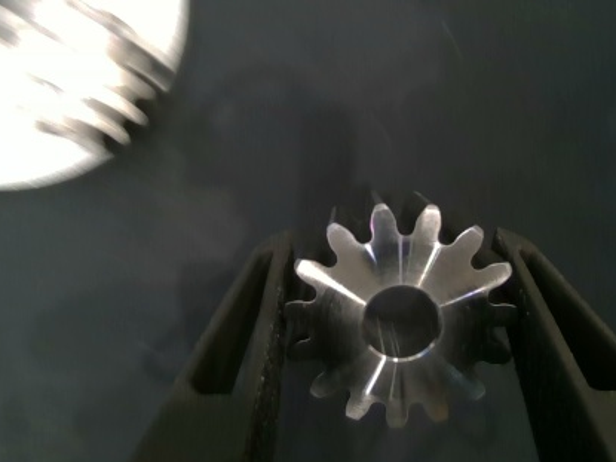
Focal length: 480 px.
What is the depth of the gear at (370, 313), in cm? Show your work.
True span ≈ 4.6 cm
Opposite edges: (287, 311), (508, 318)
Span in pixels = sqrt((508 - 287)^2 + (318 - 311)^2) = 221 px
Distance from the camera = focal length * true span / span in pixels = 480 * 4.6 / 221 = 10.0 cm
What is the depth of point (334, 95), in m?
0.17
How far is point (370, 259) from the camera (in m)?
0.10
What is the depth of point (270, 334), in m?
0.09
